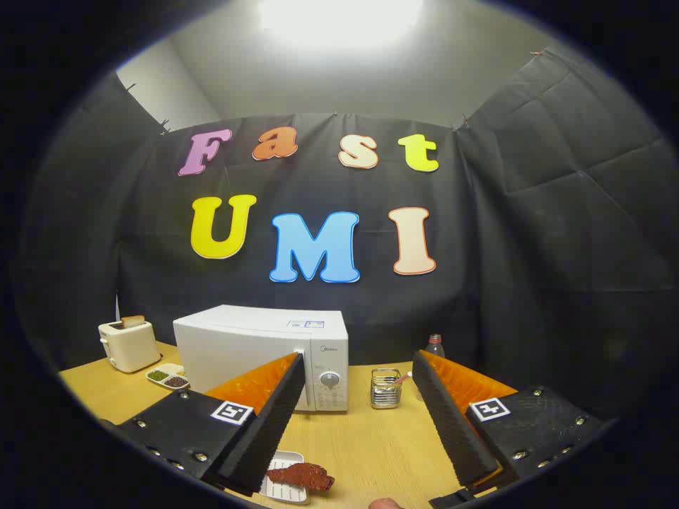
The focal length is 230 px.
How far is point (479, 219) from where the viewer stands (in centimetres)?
79.0

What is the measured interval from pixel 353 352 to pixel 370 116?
1.333 meters

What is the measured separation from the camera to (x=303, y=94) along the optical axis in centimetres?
118.8

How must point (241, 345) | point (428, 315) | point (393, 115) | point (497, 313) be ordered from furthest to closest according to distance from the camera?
point (393, 115) → point (428, 315) → point (497, 313) → point (241, 345)

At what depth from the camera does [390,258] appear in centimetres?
85.0

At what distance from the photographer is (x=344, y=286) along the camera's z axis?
0.847m

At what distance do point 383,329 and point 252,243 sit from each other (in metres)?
0.637

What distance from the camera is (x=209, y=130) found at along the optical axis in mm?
998

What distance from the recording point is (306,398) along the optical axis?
41.2 centimetres

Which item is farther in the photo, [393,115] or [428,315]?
[393,115]

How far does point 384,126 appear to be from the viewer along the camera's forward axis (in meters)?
1.047

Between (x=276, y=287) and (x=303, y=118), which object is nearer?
(x=276, y=287)

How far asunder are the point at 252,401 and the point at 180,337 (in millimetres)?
478

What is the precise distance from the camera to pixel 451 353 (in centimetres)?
72.0

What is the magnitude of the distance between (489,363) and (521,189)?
27.64 inches

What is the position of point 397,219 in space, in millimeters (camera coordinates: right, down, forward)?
(224, -159, 881)

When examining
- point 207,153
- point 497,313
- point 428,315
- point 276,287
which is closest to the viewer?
point 497,313

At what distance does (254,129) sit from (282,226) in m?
0.706

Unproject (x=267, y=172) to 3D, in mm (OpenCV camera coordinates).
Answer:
(-335, -429, 969)

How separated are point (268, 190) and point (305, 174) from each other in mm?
178

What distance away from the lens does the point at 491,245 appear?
70.4 cm

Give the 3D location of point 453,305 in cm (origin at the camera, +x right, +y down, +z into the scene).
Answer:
(41.5, 21.5, 76.0)
